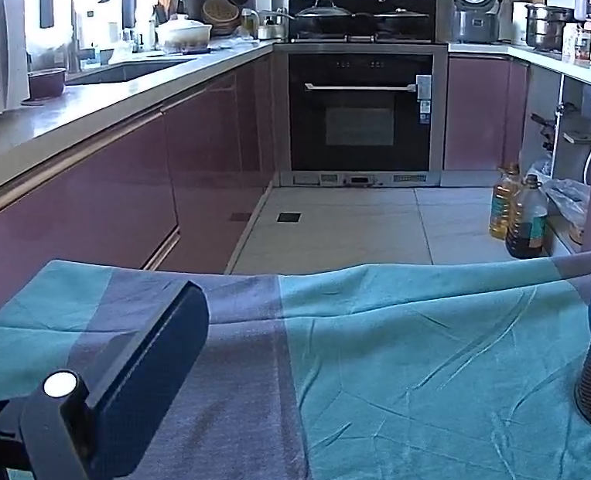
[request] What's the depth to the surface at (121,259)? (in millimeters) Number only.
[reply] 895
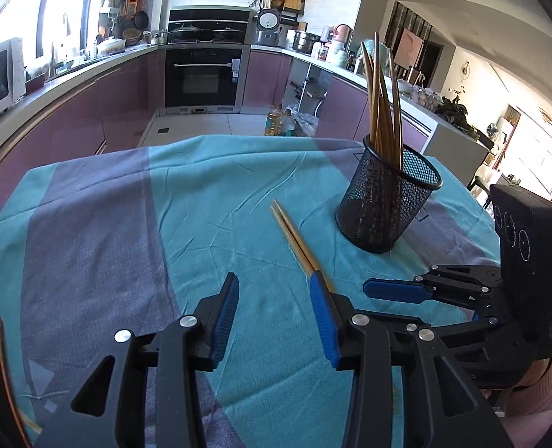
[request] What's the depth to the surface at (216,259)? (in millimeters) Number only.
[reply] 169
